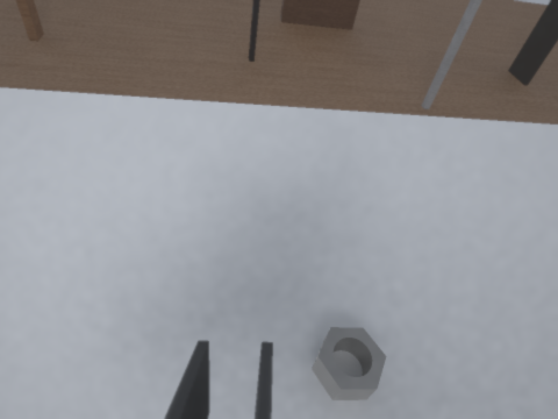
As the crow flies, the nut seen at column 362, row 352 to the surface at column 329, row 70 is 245.7 centimetres.
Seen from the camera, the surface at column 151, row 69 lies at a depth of 211.6 centimetres.
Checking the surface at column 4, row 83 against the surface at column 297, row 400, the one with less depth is the surface at column 297, row 400.
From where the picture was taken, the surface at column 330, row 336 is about 19.8 centimetres away.
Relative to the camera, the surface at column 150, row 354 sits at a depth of 19.5 centimetres.
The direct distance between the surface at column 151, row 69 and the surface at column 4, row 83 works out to 71.3 centimetres.
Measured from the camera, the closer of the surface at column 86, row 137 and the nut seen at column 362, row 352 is the nut seen at column 362, row 352.
